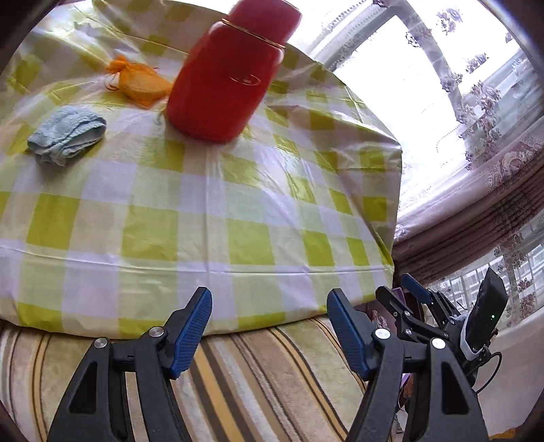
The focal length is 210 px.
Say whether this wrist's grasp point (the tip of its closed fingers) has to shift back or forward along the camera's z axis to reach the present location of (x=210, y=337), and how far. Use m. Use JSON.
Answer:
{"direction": "forward", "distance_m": 0.029}

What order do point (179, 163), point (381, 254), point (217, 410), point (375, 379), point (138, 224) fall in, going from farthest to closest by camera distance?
point (381, 254), point (179, 163), point (138, 224), point (217, 410), point (375, 379)

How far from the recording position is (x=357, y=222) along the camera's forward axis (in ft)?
1.293

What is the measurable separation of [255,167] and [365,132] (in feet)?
1.060

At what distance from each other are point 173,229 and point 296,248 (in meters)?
0.149

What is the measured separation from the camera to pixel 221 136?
0.273 metres

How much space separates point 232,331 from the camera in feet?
0.563

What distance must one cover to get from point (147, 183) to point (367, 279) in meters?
0.352

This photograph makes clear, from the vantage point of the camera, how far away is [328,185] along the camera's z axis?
0.396 m

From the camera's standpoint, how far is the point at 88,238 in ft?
0.429

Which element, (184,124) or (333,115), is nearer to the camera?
(184,124)

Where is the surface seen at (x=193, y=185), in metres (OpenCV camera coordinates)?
(-0.083, -0.054, 0.218)

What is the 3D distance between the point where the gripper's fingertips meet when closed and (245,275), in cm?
7.7

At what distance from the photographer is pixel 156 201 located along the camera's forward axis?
185mm

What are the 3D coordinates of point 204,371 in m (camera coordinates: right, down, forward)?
(-0.050, 0.107, 0.133)

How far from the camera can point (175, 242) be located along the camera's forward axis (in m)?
0.179

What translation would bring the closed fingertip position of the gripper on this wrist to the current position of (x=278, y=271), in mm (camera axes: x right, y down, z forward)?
(12, 6, 99)

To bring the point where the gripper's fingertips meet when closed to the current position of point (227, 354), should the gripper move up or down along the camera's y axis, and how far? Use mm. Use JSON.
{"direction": "down", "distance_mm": 65}

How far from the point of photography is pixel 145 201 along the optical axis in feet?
0.585

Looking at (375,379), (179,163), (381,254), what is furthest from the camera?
(381,254)

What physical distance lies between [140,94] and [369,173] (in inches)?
18.93

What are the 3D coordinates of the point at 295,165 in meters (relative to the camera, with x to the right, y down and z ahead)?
(0.048, -0.123, 0.359)

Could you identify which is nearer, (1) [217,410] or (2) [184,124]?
(1) [217,410]

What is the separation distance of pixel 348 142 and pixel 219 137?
0.322 m

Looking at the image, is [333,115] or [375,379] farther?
[333,115]

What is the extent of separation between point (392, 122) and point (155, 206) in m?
0.906

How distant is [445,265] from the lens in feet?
3.993
